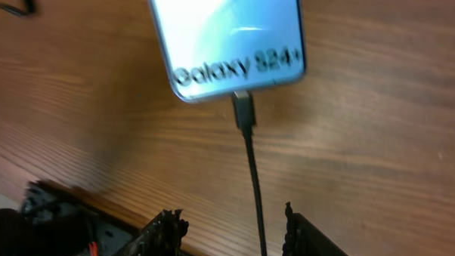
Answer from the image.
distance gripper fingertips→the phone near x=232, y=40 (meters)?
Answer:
The gap from the gripper tips to the phone near x=232, y=40 is around 0.090 meters.
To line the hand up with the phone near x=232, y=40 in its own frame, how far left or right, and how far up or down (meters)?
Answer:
The alignment correction needed for the phone near x=232, y=40 in the gripper's frame is 0.002 meters to the left and 0.063 meters up.
